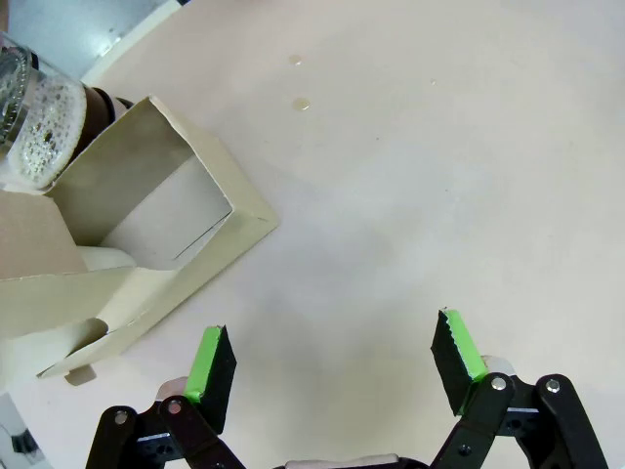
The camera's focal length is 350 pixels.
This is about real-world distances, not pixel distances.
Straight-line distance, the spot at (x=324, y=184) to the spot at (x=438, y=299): 0.112 metres.
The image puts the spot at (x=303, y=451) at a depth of 0.234 metres.
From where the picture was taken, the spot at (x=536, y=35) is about 0.229 metres away.
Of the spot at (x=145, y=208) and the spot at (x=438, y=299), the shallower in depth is the spot at (x=438, y=299).
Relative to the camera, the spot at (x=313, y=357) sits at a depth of 0.238 metres.
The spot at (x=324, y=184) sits 0.246 metres from the camera.
